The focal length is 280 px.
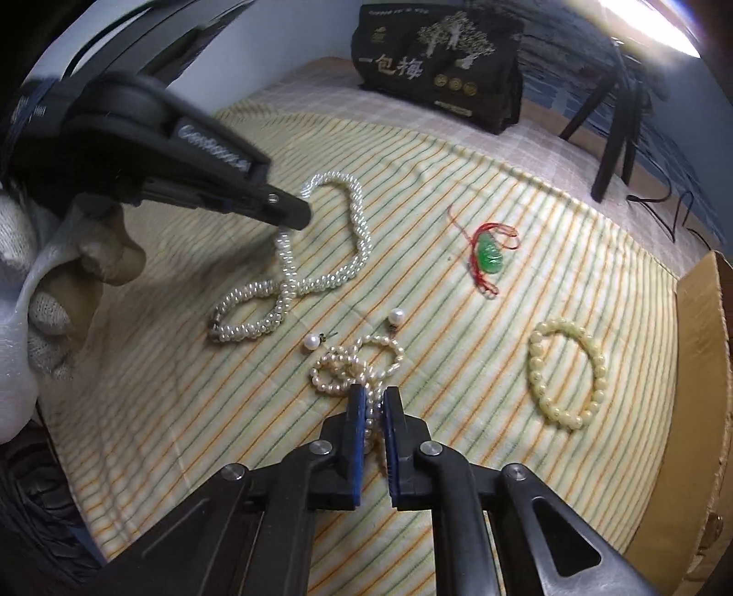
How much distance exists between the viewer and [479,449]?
11.6cm

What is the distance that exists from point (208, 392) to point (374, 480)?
0.103 m

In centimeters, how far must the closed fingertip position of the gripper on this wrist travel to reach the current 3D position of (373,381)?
0.8

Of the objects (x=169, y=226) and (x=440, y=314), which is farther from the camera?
(x=169, y=226)

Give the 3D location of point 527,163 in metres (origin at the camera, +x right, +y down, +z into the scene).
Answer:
(0.152, -0.149, 0.209)

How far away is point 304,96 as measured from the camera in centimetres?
30.9

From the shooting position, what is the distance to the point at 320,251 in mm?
173

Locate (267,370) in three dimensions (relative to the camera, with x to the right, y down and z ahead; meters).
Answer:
(-0.054, 0.027, 0.142)

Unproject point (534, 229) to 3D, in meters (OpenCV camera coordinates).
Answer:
(0.118, -0.064, 0.169)

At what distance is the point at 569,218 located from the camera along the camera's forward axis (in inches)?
6.77

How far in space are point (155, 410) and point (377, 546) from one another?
0.500 feet

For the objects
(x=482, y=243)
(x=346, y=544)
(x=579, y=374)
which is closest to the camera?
(x=346, y=544)

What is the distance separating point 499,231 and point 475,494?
0.165 metres

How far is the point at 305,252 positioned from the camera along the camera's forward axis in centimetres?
17.4

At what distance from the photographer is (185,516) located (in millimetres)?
44

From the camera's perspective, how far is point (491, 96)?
20.3 cm

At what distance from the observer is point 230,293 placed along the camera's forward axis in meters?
0.162

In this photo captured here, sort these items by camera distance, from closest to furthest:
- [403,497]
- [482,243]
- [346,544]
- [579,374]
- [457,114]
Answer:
[403,497] → [346,544] → [579,374] → [482,243] → [457,114]

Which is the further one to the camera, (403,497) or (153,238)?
(153,238)

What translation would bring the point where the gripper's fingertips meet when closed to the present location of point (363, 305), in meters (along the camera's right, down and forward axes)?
(-0.004, -0.044, 0.025)

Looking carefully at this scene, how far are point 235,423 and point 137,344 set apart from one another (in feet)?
0.363

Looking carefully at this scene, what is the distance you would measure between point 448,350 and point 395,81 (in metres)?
0.343

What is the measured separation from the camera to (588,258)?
15.6 centimetres

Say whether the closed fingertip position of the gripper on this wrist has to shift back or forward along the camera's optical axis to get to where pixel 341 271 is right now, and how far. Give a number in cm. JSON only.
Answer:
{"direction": "forward", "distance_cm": 3.4}

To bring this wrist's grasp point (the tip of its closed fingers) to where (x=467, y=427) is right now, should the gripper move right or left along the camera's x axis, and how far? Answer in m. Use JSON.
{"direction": "right", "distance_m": 0.046}

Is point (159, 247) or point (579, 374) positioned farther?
point (159, 247)

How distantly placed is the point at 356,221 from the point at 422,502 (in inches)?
6.51
